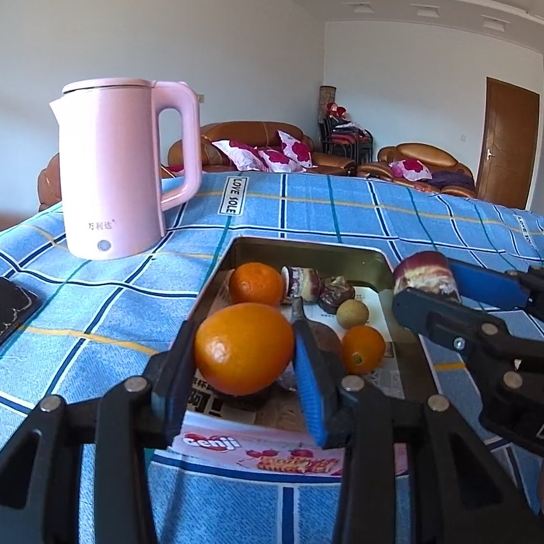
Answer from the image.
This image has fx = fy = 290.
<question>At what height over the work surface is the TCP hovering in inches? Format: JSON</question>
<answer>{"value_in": 2.7}</answer>
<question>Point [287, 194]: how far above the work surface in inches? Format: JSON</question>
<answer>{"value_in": 1.2}</answer>
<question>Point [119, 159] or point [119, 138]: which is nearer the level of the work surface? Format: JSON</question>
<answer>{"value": "point [119, 159]"}</answer>
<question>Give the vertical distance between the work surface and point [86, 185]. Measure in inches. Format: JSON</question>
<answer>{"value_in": 3.4}</answer>
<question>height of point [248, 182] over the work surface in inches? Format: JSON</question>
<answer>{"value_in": 1.6}</answer>
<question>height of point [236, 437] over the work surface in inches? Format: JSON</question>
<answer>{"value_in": 1.5}</answer>
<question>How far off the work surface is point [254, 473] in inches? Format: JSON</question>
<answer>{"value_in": 0.0}</answer>
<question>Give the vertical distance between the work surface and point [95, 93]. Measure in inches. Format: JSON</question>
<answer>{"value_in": 7.6}</answer>
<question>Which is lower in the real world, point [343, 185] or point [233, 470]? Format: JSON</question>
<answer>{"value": "point [233, 470]"}</answer>
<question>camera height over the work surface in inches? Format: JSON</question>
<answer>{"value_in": 6.3}</answer>
